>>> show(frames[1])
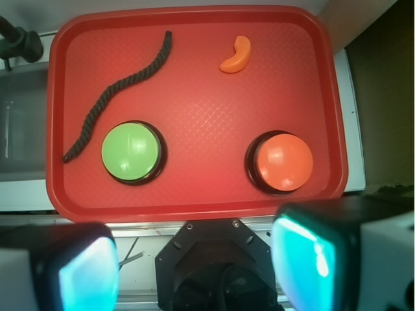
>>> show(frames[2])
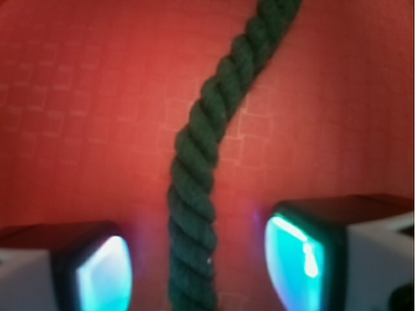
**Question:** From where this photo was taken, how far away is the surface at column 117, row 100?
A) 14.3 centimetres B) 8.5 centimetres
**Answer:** B)

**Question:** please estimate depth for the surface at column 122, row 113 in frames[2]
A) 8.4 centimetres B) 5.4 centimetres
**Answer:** A)

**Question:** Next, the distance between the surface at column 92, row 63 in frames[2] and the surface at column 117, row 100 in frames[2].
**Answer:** 2.0 centimetres

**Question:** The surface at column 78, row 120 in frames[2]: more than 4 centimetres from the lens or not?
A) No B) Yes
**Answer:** B)

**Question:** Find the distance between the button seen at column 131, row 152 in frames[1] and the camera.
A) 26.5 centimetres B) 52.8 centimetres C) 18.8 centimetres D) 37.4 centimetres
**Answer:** A)

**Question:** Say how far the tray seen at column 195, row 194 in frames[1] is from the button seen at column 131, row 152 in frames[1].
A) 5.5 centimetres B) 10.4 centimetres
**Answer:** B)

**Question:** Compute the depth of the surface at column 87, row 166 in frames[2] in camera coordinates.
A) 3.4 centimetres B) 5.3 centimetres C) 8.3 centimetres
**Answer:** C)

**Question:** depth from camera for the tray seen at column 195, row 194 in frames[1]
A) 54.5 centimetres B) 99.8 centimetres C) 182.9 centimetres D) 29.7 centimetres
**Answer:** D)

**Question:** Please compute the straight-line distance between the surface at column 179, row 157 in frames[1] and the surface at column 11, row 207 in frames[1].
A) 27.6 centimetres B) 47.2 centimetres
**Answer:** A)

